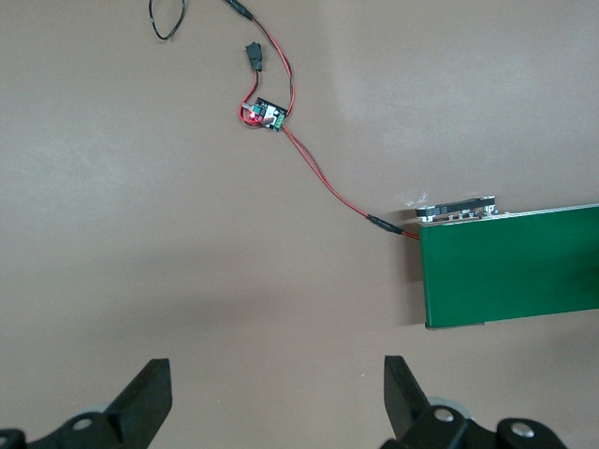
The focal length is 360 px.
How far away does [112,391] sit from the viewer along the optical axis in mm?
618

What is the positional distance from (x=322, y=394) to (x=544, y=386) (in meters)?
0.373

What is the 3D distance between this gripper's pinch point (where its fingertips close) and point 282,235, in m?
0.414

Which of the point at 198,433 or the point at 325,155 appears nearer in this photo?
the point at 325,155

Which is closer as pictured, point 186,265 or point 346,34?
point 346,34

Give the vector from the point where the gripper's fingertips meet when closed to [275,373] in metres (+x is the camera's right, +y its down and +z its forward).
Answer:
(-0.035, 0.182, 0.444)

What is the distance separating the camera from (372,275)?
581mm

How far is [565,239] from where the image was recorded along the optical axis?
495 mm

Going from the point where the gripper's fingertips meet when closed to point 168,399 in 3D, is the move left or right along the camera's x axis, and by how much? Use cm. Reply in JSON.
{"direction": "left", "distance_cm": 4.5}

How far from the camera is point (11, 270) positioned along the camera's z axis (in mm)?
589

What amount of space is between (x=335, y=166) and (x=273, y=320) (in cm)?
26.7

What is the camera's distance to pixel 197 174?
1.846ft

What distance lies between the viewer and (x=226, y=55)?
53.7cm

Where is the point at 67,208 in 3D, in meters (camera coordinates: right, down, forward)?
(-0.374, -0.033, 0.574)

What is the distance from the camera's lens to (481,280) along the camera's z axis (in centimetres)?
50.6

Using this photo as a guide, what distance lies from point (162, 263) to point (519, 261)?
21.05 inches

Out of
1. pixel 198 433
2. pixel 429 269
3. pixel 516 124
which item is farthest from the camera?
pixel 198 433

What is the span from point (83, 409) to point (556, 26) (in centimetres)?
96.9

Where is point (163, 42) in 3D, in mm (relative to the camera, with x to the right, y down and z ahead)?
(-207, -277, 535)

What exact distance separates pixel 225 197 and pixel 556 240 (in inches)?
18.92

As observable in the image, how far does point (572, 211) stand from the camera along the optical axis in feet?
1.607

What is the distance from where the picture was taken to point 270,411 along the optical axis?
0.619 metres

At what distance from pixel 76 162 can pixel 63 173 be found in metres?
0.028

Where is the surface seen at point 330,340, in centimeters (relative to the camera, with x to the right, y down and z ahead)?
(4.7, 18.4, 59.8)

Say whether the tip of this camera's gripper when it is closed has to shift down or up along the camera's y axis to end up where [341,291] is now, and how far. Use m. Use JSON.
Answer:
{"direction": "down", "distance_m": 0.039}

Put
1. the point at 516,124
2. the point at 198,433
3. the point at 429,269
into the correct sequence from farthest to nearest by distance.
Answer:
the point at 198,433
the point at 516,124
the point at 429,269

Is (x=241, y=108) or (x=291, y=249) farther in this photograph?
(x=291, y=249)
